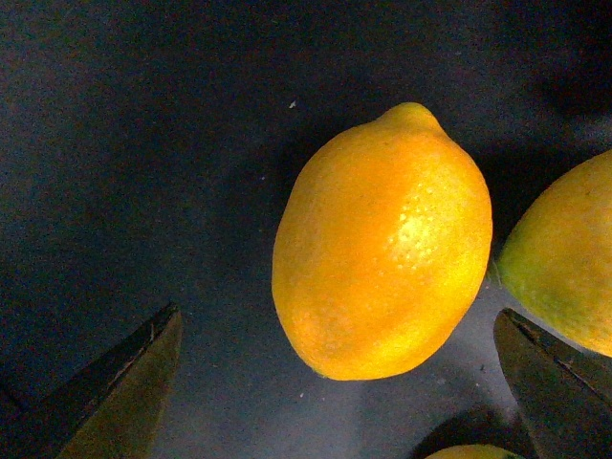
Give the 3D distance separating the spot at pixel (42,239) and the spot at pixel (433,330). (in centimeters)
Answer:
Just about 19.3 centimetres.
Distance of the spot at pixel (154,381) relative to the spot at pixel (534,38)? (in centimeters)
Answer:
Best guess: 16.0 centimetres.
Can you tell how far the spot at pixel (534,38) is from the camera? (in centimeters)
Answer:
Looks like 13.3 centimetres.
